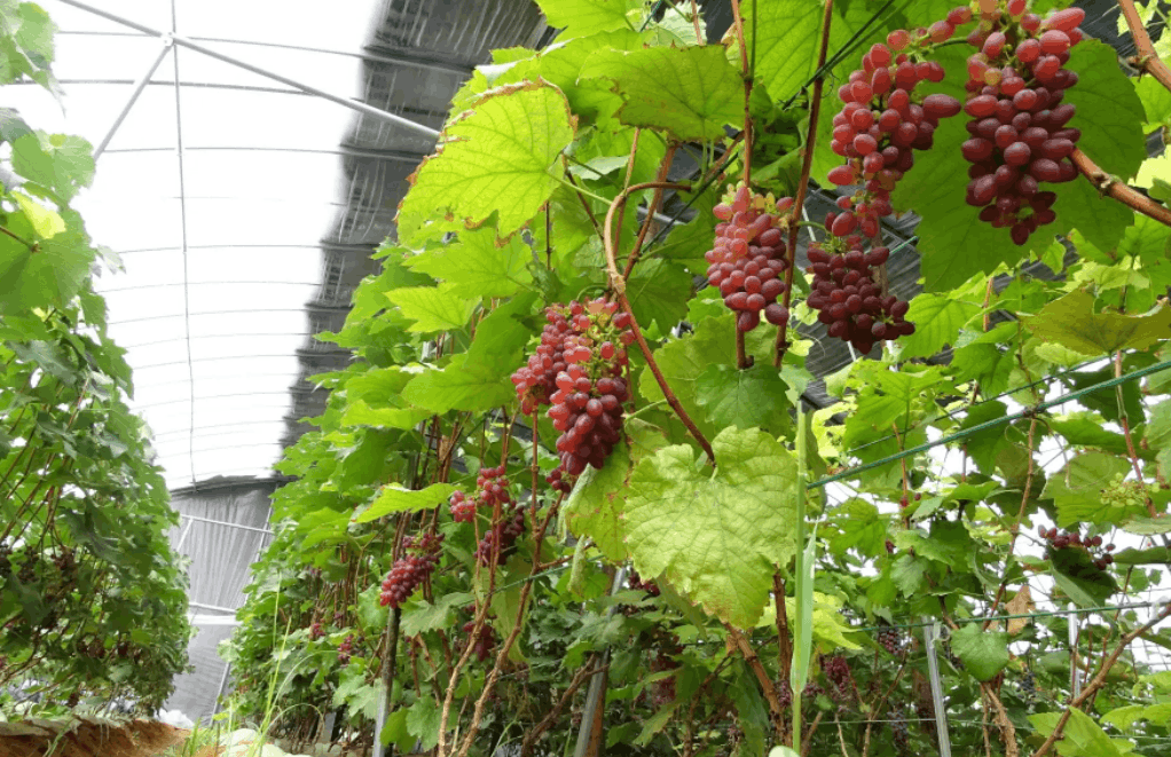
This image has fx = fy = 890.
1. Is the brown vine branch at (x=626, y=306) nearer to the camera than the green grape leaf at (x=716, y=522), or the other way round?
green grape leaf
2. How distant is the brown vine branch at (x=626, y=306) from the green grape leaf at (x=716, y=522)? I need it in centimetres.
25.5
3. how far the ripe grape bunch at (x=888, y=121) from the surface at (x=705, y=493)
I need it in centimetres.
35.8
